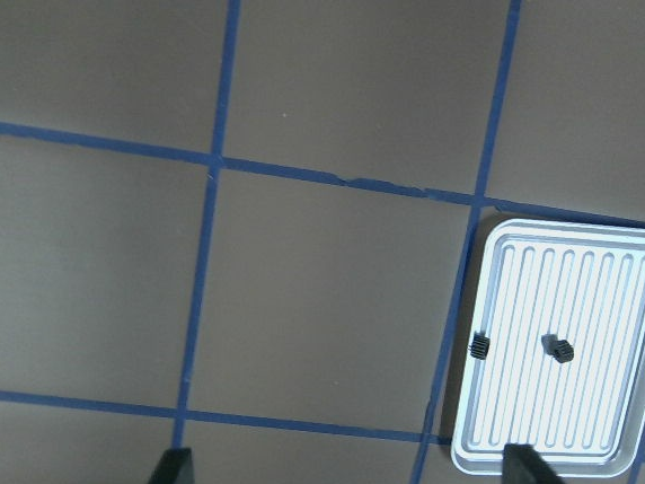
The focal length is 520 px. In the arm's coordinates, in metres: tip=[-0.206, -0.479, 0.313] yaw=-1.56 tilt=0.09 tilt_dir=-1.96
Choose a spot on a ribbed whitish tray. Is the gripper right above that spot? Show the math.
Ribbed whitish tray: at (601, 326)
Going straight down, the gripper lands at: (288, 282)
Error right in the image ~ 0.302 m
Error up in the image ~ -0.055 m
Image right, in the arm's axes = (cos(yaw), sin(yaw)) = (cos(-1.56), sin(-1.56)) = (0.011, -1.000)
Image up, in the arm's axes = (-sin(yaw), cos(yaw)) = (1.000, 0.011)
Move = error right * image right + error up * image up = 0.302 * (0.011, -1.000) + (-0.055) * (1.000, 0.011) = (-0.052, -0.303) m
Target = tip + move = (-0.206, -0.479) + (-0.052, -0.303) = (-0.258, -0.782) m
Length of the move = sqrt((-0.052)**2 + (-0.303)**2) = 0.307 m
Lined up (within 0.02 m)? 0.307 >= 0.02, so no
